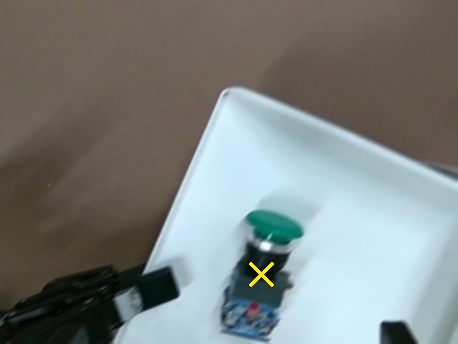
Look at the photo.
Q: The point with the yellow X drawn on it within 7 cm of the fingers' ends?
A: No
